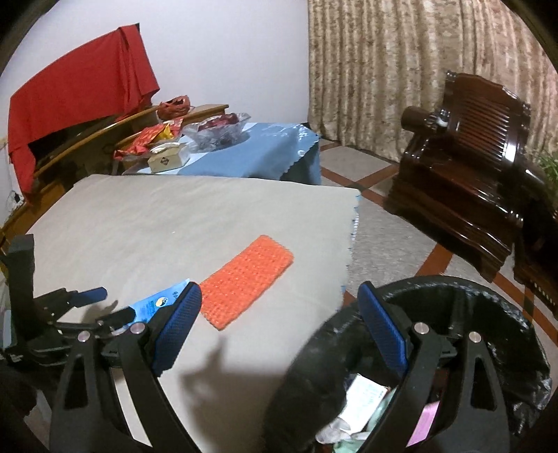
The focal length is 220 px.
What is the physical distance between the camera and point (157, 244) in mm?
327

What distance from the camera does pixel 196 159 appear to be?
24.85 inches

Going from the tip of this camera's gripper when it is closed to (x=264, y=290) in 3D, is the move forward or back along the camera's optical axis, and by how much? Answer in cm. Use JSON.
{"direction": "forward", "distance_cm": 11.5}

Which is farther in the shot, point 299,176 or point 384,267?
point 299,176

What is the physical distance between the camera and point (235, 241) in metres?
0.321

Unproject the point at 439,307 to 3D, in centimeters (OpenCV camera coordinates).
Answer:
(19.4, 9.6, 19.4)

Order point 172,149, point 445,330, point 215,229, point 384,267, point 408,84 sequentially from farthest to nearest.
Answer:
point 408,84 → point 384,267 → point 172,149 → point 215,229 → point 445,330

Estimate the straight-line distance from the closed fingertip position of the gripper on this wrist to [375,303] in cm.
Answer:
5.9

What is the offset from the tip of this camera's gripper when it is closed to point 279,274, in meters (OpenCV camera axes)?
(-0.002, 0.019, 0.130)

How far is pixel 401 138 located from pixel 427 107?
0.403 metres

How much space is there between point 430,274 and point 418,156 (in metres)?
0.586

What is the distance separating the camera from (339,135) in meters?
2.085

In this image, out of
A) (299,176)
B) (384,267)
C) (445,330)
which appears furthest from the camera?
(299,176)

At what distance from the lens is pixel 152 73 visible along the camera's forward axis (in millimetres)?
923

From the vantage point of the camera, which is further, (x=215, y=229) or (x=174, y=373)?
(x=215, y=229)

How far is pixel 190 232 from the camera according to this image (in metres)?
0.344

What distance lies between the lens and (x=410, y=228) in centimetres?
102.8

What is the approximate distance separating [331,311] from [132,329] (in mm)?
214

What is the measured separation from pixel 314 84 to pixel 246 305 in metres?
2.500

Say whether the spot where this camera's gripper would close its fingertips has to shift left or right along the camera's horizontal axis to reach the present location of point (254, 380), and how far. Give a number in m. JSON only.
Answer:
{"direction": "left", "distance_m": 0.026}

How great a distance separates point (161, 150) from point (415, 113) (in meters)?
1.101

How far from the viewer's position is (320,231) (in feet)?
1.091

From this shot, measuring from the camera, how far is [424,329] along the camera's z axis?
65 mm

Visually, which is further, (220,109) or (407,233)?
(220,109)

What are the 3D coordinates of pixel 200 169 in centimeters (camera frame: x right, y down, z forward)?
(-22.3, -16.5, 55.5)

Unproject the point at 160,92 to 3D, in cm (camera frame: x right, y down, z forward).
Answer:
(-94.5, -108.2, 124.5)

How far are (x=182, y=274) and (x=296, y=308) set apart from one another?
164 millimetres
